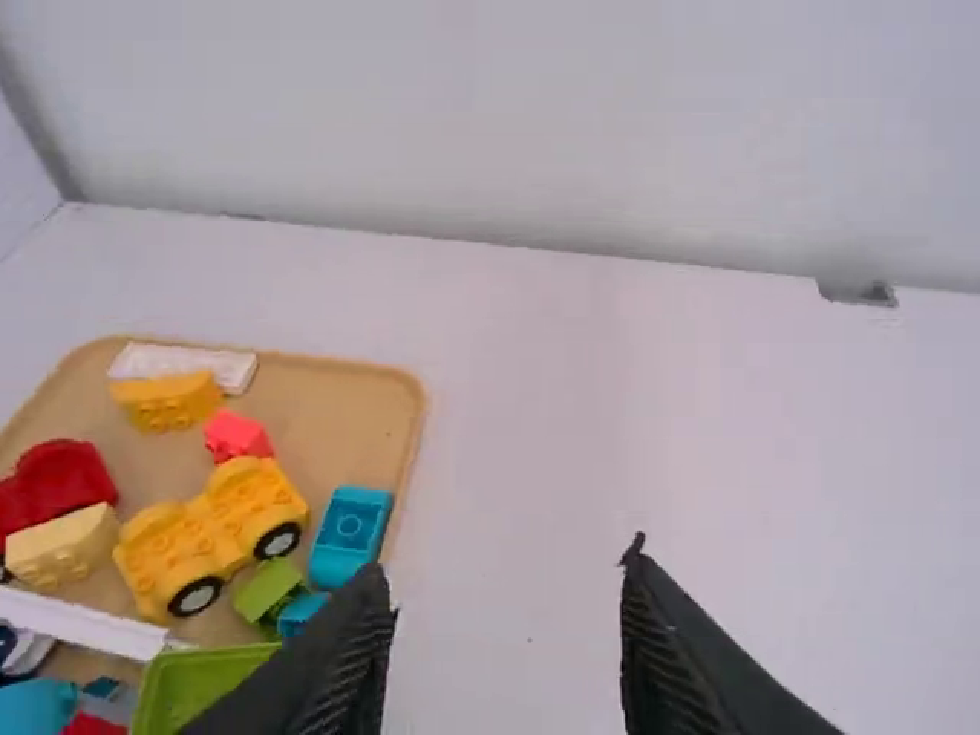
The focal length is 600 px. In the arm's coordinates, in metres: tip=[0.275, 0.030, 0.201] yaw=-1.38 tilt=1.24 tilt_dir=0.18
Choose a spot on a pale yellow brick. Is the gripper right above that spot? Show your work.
Pale yellow brick: pixel (60, 548)
Spot straight below the gripper: below the picture
Gap right in the picture ≈ -0.234 m
Gap up in the picture ≈ 0.114 m
Picture right, in the arm's axes = (cos(yaw), sin(yaw)) = (cos(-1.38), sin(-1.38)) = (0.190, -0.982)
Picture up, in the arm's axes = (-sin(yaw), cos(yaw)) = (0.982, 0.190)
Move = gap right × picture right + gap up × picture up = -0.234 × (0.190, -0.982) + 0.114 × (0.982, 0.190) = (0.067, 0.251) m
Target = tip + move = (0.275, 0.030) + (0.067, 0.251) = (0.342, 0.281) m
Length of the move = √(0.067² + 0.251²) = 0.260 m
Lined up (within 0.02 m)? 0.260 ≥ 0.02, so no
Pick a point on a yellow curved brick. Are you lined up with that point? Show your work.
Yellow curved brick: pixel (167, 401)
Spot straight below the gripper: below the picture
Gap right in the picture ≈ -0.216 m
Gap up in the picture ≈ 0.218 m
Picture right, in the arm's axes = (cos(yaw), sin(yaw)) = (cos(-1.38), sin(-1.38)) = (0.190, -0.982)
Picture up, in the arm's axes = (-sin(yaw), cos(yaw)) = (0.982, 0.190)
Move = gap right × picture right + gap up × picture up = -0.216 × (0.190, -0.982) + 0.218 × (0.982, 0.190) = (0.173, 0.254) m
Target = tip + move = (0.275, 0.030) + (0.173, 0.254) = (0.448, 0.284) m
Length of the move = √(0.173² + 0.254²) = 0.307 m
Lined up (within 0.02 m)? 0.307 ≥ 0.02, so no
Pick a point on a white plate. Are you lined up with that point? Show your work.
White plate: pixel (182, 363)
Spot straight below the gripper: below the picture
Gap right in the picture ≈ -0.228 m
Gap up in the picture ≈ 0.265 m
Picture right, in the arm's axes = (cos(yaw), sin(yaw)) = (cos(-1.38), sin(-1.38)) = (0.190, -0.982)
Picture up, in the arm's axes = (-sin(yaw), cos(yaw)) = (0.982, 0.190)
Move = gap right × picture right + gap up × picture up = -0.228 × (0.190, -0.982) + 0.265 × (0.982, 0.190) = (0.217, 0.274) m
Target = tip + move = (0.275, 0.030) + (0.217, 0.274) = (0.492, 0.304) m
Length of the move = √(0.217² + 0.274²) = 0.350 m
Lined up (within 0.02 m)? 0.350 ≥ 0.02, so no
